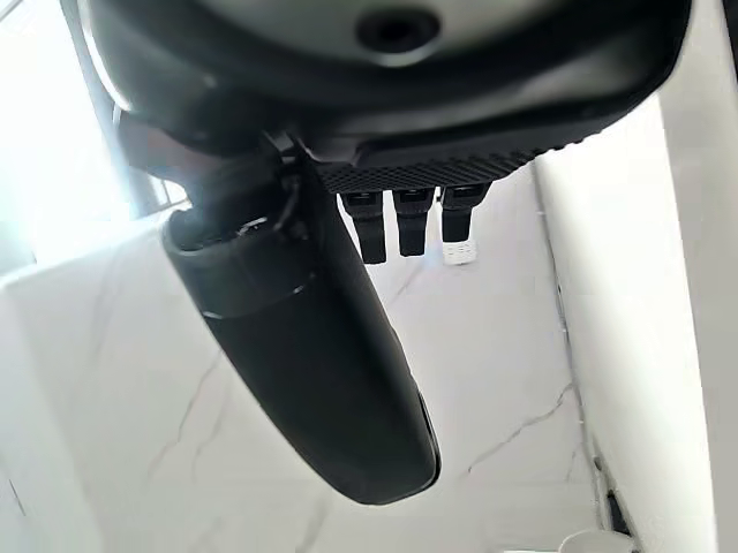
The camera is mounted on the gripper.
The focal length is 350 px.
Of the two, pixel x=660, y=431 and pixel x=344, y=287, which is closest to the camera?
Answer:
pixel x=344, y=287
how far away is pixel x=703, y=384 from the camera in this shot
(Unit: millimeters)
Answer:
237 mm
Tell me the distance from the camera to pixel x=200, y=196. (Unit: millimeters)
Answer:
60 mm
Quick one: depth of pixel x=218, y=244? (Unit: millimeters)
Answer:
61 mm
What's the range from the camera to pixel x=669, y=160? (Unit: millimeters)
Answer:
215 mm
Please report the distance between the lens and pixel x=623, y=370. (Unit: millimeters)
Answer:
447 mm
